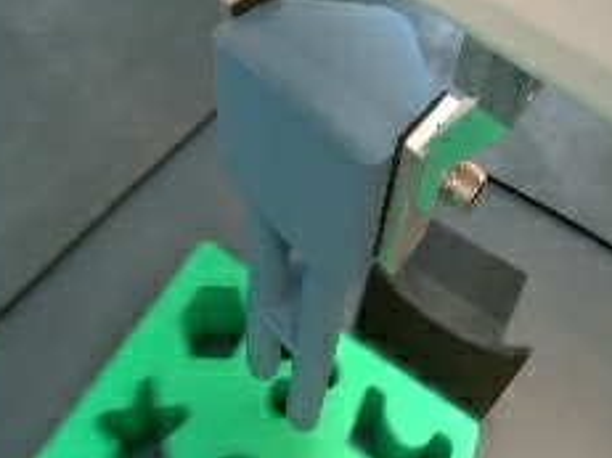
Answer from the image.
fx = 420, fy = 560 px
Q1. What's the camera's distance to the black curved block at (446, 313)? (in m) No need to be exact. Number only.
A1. 0.37

